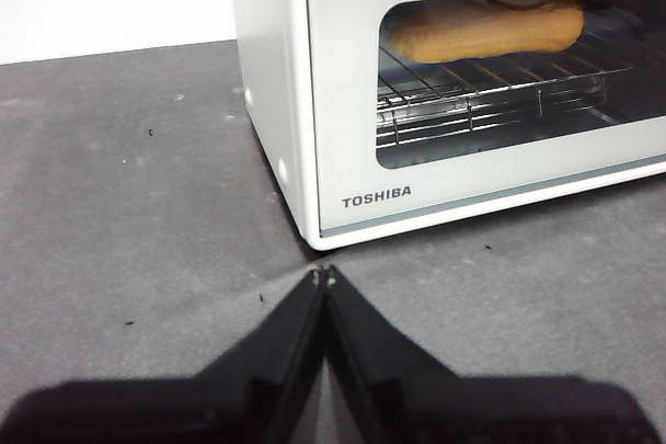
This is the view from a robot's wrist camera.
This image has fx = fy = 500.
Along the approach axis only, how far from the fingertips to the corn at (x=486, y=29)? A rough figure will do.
24 centimeters
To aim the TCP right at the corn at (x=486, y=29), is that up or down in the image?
Up
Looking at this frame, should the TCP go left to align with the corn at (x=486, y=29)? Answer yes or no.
No
